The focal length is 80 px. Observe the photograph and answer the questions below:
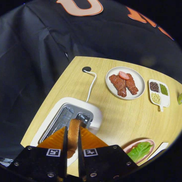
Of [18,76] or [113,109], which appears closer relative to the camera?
[113,109]

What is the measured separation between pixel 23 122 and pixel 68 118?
0.748 meters

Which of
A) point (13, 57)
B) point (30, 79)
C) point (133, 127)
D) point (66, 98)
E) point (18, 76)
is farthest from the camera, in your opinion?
point (30, 79)

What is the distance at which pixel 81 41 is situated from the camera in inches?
24.19

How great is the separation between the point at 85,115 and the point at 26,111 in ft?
2.394

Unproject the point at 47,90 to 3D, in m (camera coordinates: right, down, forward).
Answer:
(-0.472, -0.015, 0.817)

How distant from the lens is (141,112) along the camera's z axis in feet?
1.016

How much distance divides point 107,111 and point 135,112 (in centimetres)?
13.0

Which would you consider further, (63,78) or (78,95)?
(63,78)

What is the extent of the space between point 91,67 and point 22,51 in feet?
1.848

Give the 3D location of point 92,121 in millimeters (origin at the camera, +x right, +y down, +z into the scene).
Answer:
(6, 73, 164)

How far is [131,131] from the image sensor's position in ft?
0.895

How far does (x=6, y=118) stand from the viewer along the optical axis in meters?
0.382

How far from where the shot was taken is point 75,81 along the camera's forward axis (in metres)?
0.462

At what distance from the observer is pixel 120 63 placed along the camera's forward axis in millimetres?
497

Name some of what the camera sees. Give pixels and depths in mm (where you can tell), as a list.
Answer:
- pink plate (146, 140)
- white toaster (94, 113): 173 mm
- wooden table (126, 116): 315 mm
- green leaf (140, 150)
- white plate (138, 78): 390 mm
- black grommet (86, 69): 502 mm

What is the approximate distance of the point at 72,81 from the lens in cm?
46.7

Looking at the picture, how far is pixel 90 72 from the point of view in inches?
17.63
